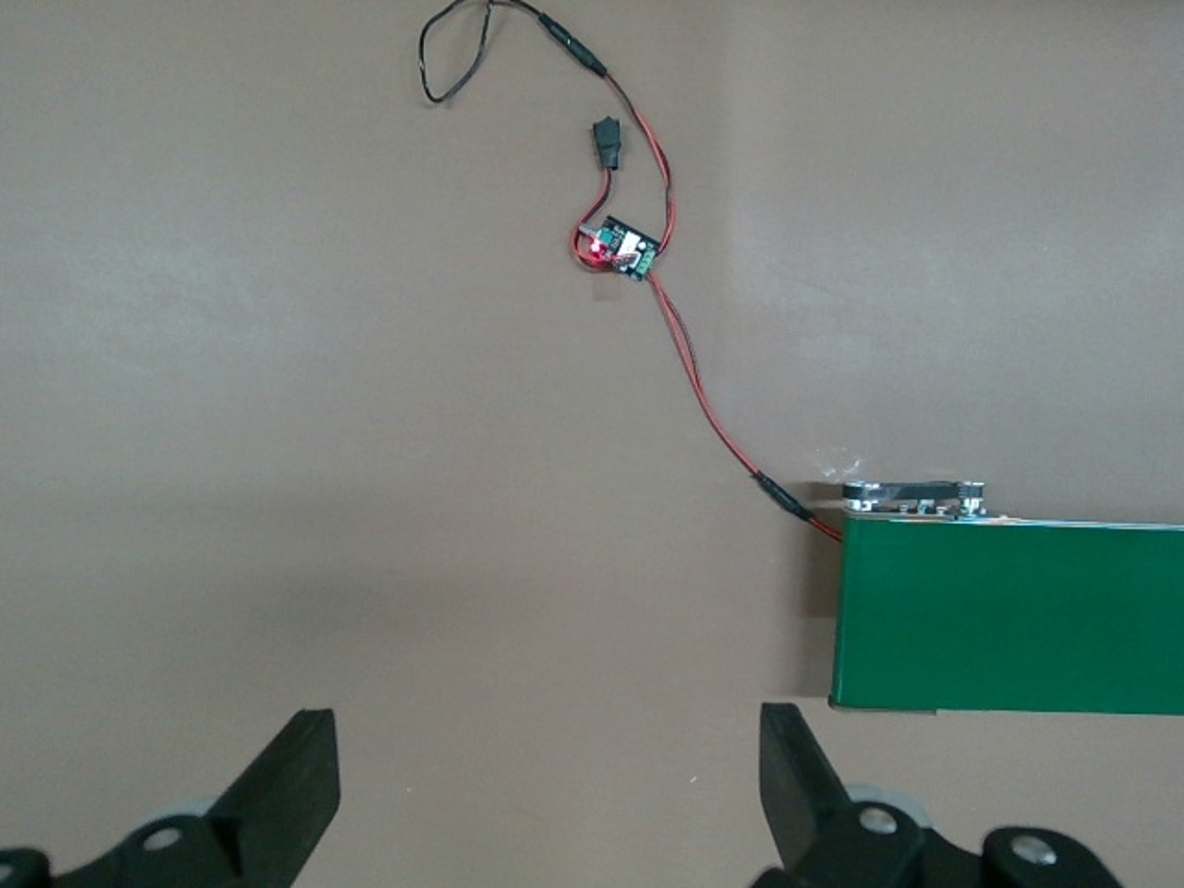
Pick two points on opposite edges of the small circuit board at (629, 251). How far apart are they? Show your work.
Physical size ≈ 4.9 cm
Edges: (596, 233), (649, 262)
Size in pixels = √((649 − 596)² + (262 − 233)²) = 60 px
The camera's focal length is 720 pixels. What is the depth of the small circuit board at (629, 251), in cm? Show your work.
Depth = focal length × physical size ÷ size in pixels = 720 × 4.9 ÷ 60 = 58.8 cm
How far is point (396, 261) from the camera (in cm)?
58.3
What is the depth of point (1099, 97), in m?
0.58
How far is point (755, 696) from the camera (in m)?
0.62
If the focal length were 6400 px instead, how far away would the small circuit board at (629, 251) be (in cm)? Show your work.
Depth = focal length × physical size ÷ size in pixels = 6400 × 4.9 ÷ 60 = 522.7 cm
